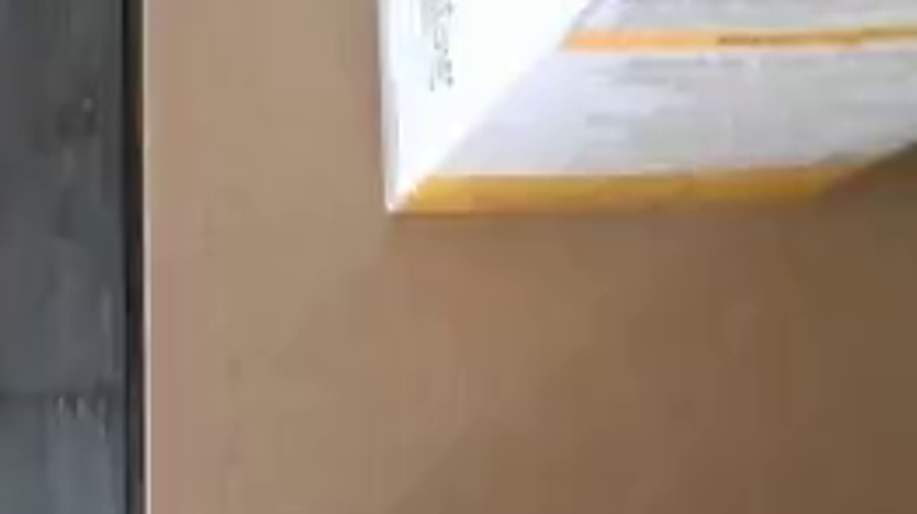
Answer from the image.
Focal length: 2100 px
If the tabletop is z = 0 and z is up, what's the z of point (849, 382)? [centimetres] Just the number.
0.0
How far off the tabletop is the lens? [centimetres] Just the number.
25.8
